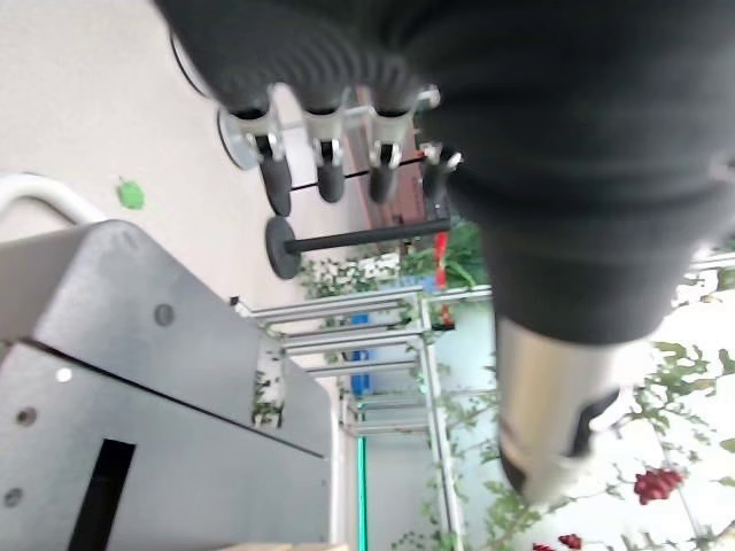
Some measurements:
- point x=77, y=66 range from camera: 30.1 inches
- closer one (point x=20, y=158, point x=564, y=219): point x=564, y=219
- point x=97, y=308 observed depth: 10.4 inches
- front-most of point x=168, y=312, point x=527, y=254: point x=527, y=254
